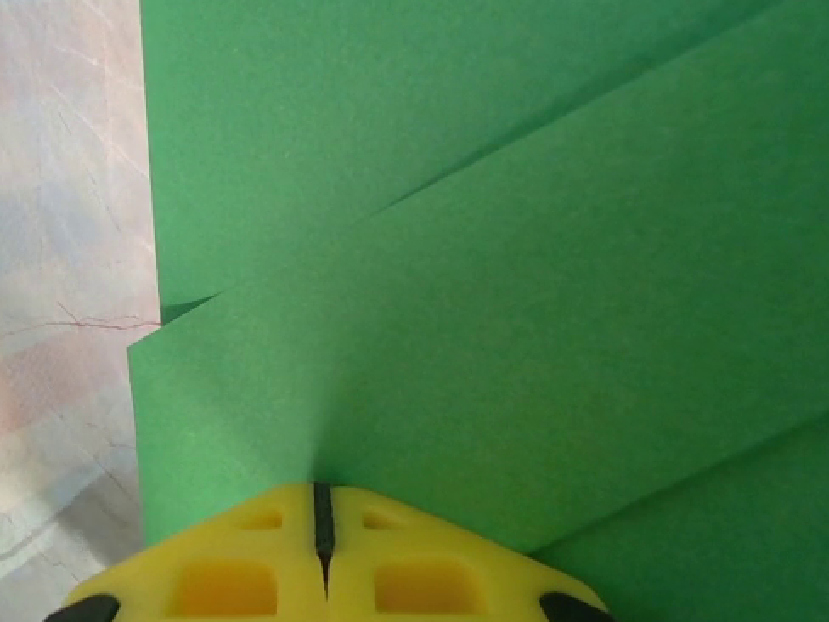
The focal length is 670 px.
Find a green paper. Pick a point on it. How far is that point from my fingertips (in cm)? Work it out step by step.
Where the fingertips would meet: pixel (328, 521), depth ≈ 9.3 cm
Green paper: pixel (625, 299), depth ≈ 5.5 cm
Ahead = object depth − fingertip depth = 5.5 − 9.3 = -3.8 cm
Right of the fingertips ≈ 2.4 cm
Down from the fingertips ≈ -3.3 cm
Straight-line distance = √(ahead² + right² + down²) = √((-3.8)² + 2.4² + (-3.3)²) = 5.6 cm
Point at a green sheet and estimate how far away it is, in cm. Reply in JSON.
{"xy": [344, 53], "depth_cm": 6.5}
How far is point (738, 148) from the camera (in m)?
0.045
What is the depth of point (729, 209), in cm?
4.7
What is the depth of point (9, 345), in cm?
17.1
